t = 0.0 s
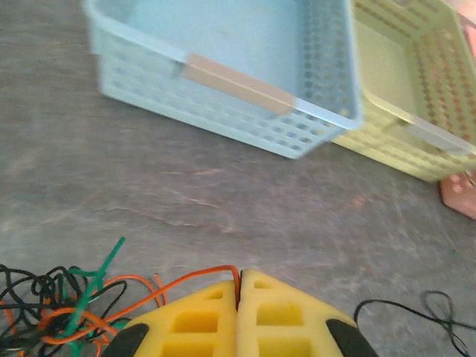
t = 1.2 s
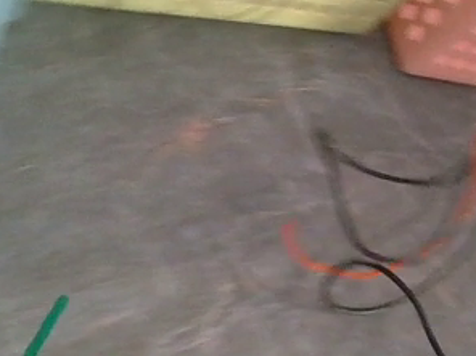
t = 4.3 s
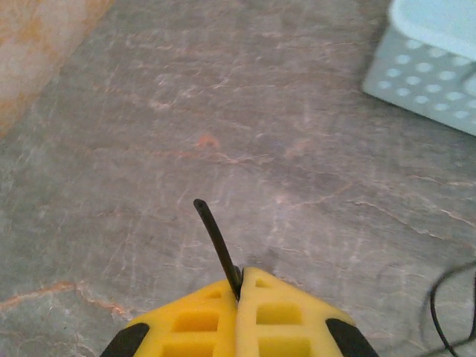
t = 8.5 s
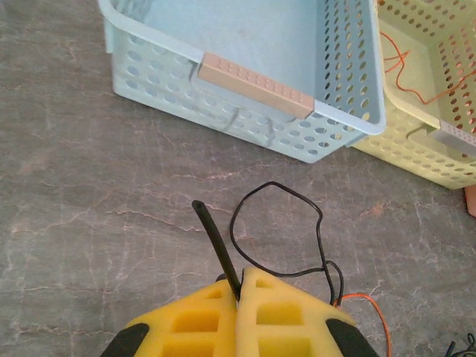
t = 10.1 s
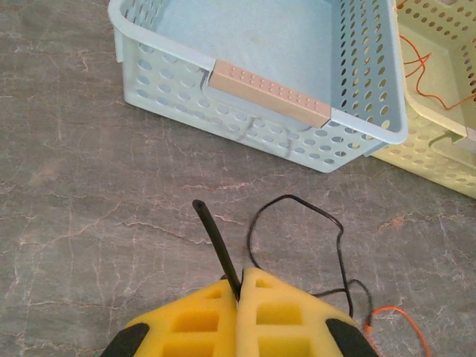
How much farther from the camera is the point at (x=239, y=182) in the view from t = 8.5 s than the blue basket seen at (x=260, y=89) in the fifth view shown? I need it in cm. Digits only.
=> 7.7
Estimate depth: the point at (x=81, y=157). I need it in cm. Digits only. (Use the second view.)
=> 26.0
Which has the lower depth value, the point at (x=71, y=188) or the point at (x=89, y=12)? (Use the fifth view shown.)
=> point at (x=71, y=188)
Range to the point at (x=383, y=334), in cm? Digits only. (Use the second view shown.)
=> 28.7
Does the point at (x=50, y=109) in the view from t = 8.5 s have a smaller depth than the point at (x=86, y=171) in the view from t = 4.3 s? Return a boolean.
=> True
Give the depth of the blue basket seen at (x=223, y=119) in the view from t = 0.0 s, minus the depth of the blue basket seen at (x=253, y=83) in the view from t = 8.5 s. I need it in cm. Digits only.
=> 6.4
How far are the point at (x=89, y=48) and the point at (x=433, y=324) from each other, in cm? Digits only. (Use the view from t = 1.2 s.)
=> 20.6
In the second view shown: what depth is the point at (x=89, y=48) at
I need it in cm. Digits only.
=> 28.3
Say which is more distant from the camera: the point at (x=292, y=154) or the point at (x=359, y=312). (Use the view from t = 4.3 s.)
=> point at (x=292, y=154)
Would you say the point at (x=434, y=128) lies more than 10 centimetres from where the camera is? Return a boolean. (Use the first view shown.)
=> True
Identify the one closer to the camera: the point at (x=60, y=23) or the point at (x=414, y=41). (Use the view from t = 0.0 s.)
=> point at (x=60, y=23)
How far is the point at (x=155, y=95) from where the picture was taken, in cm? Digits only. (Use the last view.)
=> 21.2
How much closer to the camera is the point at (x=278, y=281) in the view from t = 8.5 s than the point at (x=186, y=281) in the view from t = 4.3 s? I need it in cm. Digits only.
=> 14.2
